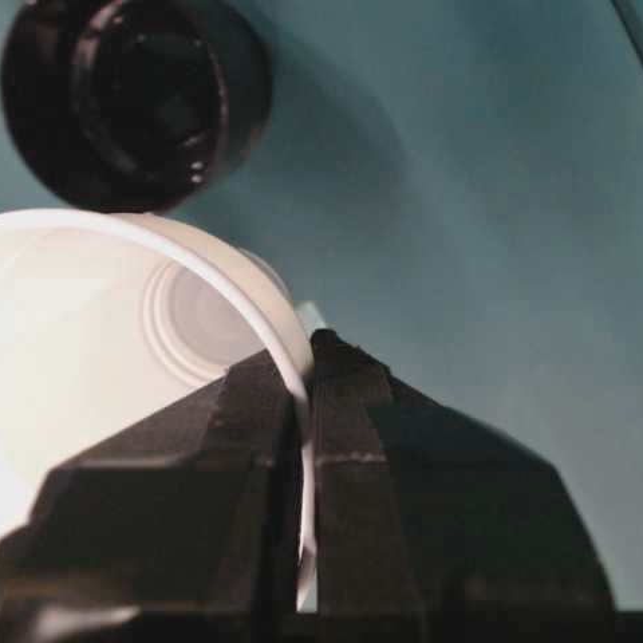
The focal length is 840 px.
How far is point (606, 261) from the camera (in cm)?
30.9
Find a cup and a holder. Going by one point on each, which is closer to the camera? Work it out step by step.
Cup: pixel (56, 377), depth ~ 15.2 cm
Holder: pixel (137, 101), depth ~ 30.2 cm
Compare the depths: 15.2 < 30.2
Closer to the camera: cup
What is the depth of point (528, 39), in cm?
28.6
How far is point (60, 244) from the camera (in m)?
0.14
